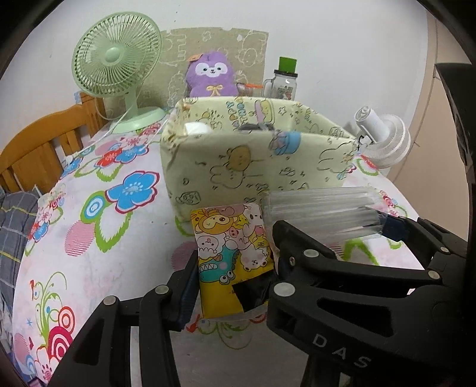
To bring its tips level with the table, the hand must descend 0.037 m.
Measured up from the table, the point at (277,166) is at 0.070 m.
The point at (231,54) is 0.177 m above the table.
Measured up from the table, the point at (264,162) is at 0.075 m.
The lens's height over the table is 0.156 m.
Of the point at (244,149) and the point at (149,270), the point at (149,270) is lower.
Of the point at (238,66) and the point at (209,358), the point at (209,358) is lower.
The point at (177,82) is 0.084 m above the table.
